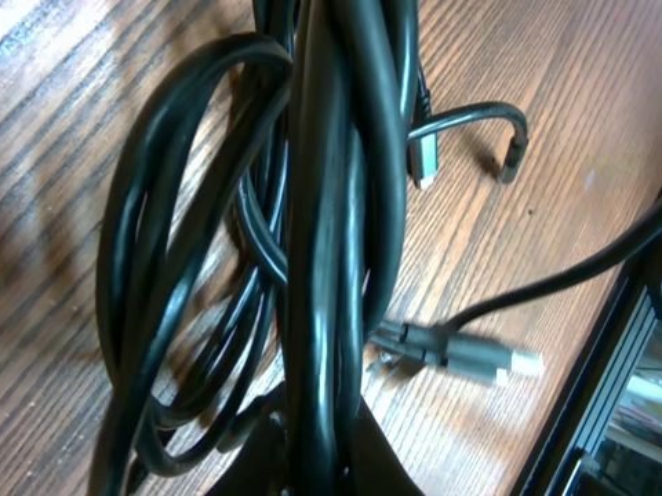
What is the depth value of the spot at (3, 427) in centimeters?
Approximately 11.1 cm
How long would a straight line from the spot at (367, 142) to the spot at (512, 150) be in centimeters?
Approximately 17.4 cm
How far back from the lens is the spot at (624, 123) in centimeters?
Approximately 29.1 cm
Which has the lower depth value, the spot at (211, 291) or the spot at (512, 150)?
The spot at (211, 291)
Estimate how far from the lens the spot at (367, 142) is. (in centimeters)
Approximately 6.1 cm
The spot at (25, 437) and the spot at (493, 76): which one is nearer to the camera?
The spot at (25, 437)
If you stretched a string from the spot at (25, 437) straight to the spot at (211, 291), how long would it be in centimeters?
Approximately 6.1 cm
